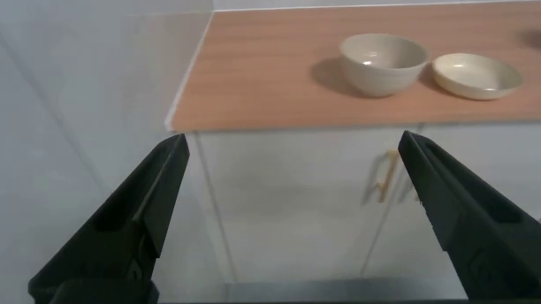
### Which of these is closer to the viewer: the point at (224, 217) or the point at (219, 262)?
the point at (224, 217)

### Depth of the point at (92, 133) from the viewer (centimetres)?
approx. 26.2 cm

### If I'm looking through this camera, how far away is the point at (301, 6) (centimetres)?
approx. 87.0 cm

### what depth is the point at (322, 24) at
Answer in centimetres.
approx. 77.6 cm

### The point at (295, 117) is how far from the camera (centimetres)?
approx. 43.3 cm

